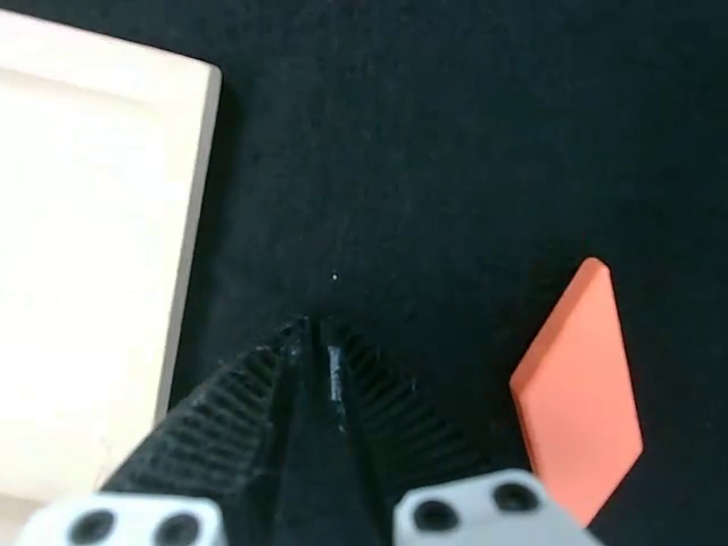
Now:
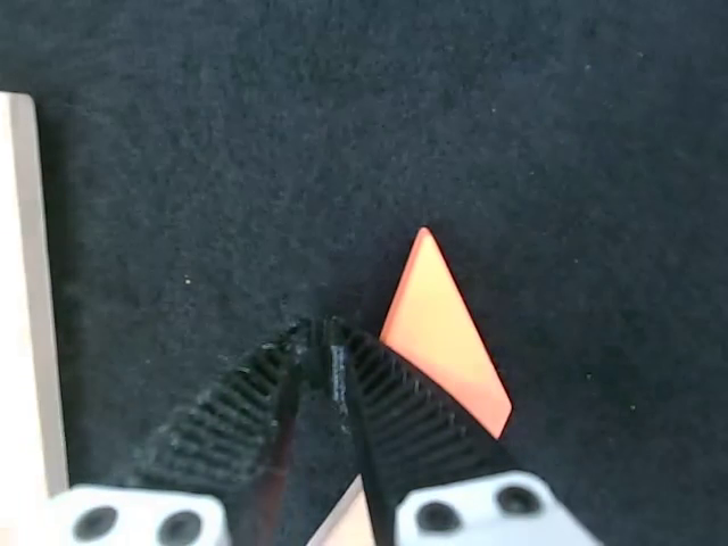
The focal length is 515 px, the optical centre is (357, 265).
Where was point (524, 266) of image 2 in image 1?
[680, 309]
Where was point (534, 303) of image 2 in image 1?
[681, 347]
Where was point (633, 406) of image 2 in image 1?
out of view
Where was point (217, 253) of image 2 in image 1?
[373, 251]
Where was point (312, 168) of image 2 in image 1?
[487, 180]
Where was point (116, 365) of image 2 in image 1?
[244, 352]
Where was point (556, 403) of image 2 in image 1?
[682, 450]
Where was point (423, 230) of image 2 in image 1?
[595, 260]
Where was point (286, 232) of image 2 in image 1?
[447, 240]
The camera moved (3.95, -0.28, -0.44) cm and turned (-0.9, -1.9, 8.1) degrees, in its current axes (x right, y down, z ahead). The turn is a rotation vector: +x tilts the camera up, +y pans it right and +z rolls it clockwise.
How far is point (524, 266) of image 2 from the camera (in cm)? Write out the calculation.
Same point in image 1: (680, 309)
Lens distortion: small
Corrected for the turn = (680, 309) rotated by (0.9, 1.9, -8.1) degrees = (707, 254)
Parallax in x = 707 - 524 = 183 px
Pixels from centre = 707 - 357 = 350 px
Depth = (focal length * move right - pixels from centre * move ahead) / parallax = (515 * 3.95 - 350 * (-0.44)) / 183 = (2034.25 - (-154)) / 183 = 2188.25 / 183 = 12.0 cm
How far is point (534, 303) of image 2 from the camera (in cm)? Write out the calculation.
Same point in image 1: (681, 347)
Lens distortion: small
Corrected for the turn = (681, 347) rotated by (0.9, 1.9, -8.1) degrees = (713, 292)
Parallax in x = 713 - 534 = 179 px
Pixels from centre = 713 - 357 = 356 px
Depth = (focal length * move right - pixels from centre * move ahead) / parallax = (515 * 3.95 - 356 * (-0.44)) / 179 = (2034.25 - (-156.64)) / 179 = 2190.89 / 179 = 12.2 cm
